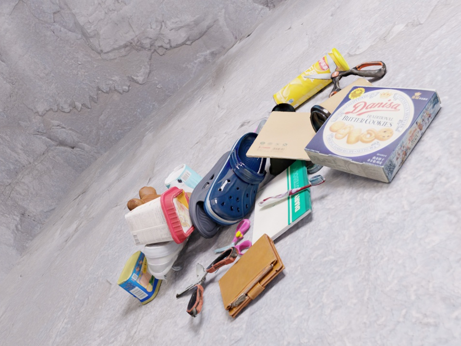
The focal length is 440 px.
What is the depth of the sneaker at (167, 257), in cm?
108.1
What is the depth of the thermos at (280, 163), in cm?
109.0
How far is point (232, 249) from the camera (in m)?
0.917
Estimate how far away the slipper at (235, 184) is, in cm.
98.6
